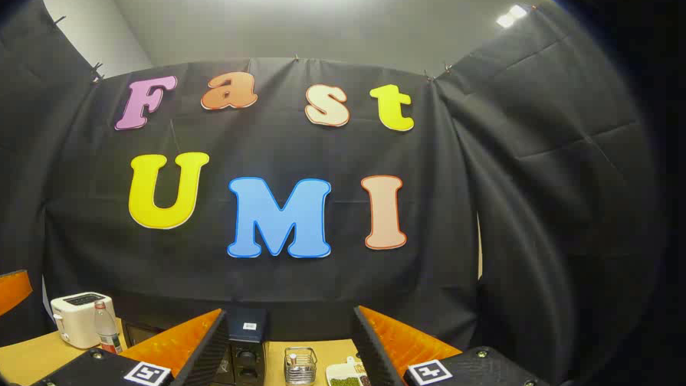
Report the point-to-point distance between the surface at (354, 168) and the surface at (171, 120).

78.2 centimeters

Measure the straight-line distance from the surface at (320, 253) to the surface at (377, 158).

46.3 centimeters

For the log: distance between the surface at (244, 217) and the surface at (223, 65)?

83.8 centimeters

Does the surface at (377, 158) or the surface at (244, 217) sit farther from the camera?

The surface at (377, 158)

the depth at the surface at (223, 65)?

93.0 centimeters

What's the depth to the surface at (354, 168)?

92.8 centimeters

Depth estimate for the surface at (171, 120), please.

79.7 centimeters

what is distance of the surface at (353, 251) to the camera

84.3 centimeters

